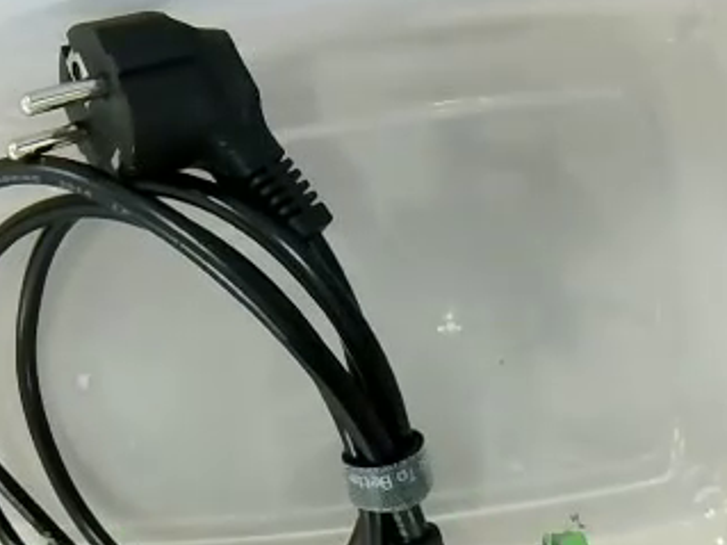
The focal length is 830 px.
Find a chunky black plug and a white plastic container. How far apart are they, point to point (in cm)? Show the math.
Chunky black plug: pixel (178, 106), depth ~ 18.0 cm
White plastic container: pixel (643, 83), depth ~ 20.5 cm
Gap in the image plane ~ 12.2 cm
Depth gap = 20.5 - 18.0 = 2.5 cm
Total distance = sqrt(gap in the image plane**2 + depth gap**2) = sqrt(12.2**2 + 2.5**2) = 12.5 cm
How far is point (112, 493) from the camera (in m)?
0.271
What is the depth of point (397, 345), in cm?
23.8
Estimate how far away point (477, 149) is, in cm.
21.8
